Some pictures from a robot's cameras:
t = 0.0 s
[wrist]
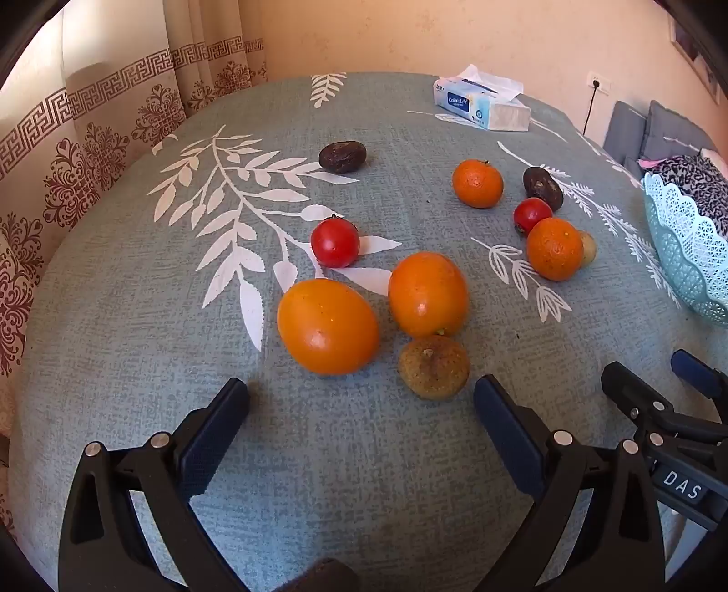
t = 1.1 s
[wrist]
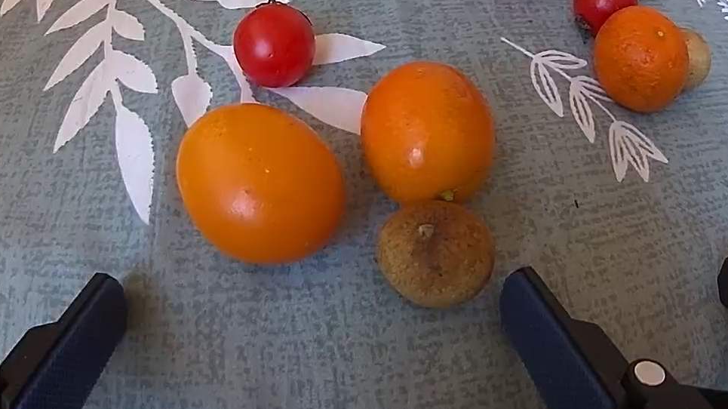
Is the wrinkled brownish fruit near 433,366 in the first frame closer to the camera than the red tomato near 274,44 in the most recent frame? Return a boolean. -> True
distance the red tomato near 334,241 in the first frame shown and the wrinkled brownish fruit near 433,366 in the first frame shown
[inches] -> 3.1 in
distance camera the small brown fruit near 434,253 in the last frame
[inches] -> 3.9 in
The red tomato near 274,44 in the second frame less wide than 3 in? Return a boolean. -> True
